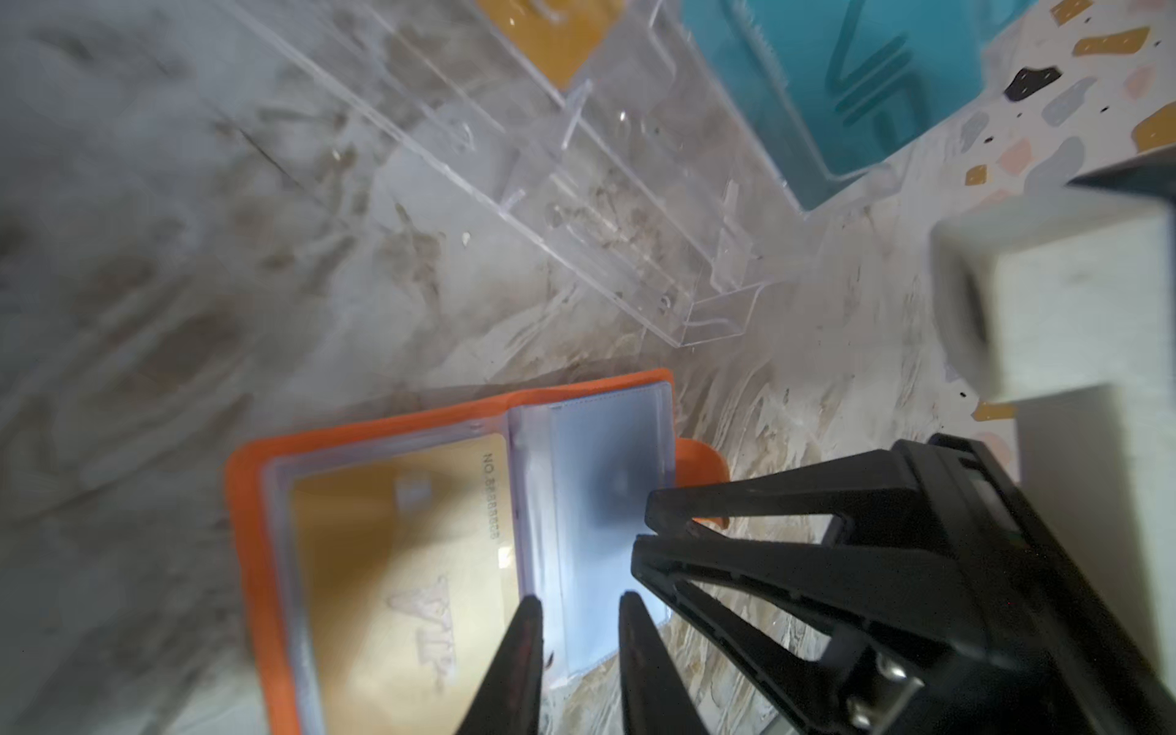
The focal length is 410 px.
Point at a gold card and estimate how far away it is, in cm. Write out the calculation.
Location: (402, 524)
Opposite edges: (305, 603), (516, 579)
Size in the image = sqrt((516 - 305)**2 + (603 - 579)**2) = 212 px
Physical size ~ 5.6 cm
Depth = focal length * physical size / size in the image = 410 * 5.6 / 212 = 10.8 cm
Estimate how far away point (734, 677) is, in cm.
24.1
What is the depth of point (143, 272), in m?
0.086
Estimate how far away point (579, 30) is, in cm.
10.4
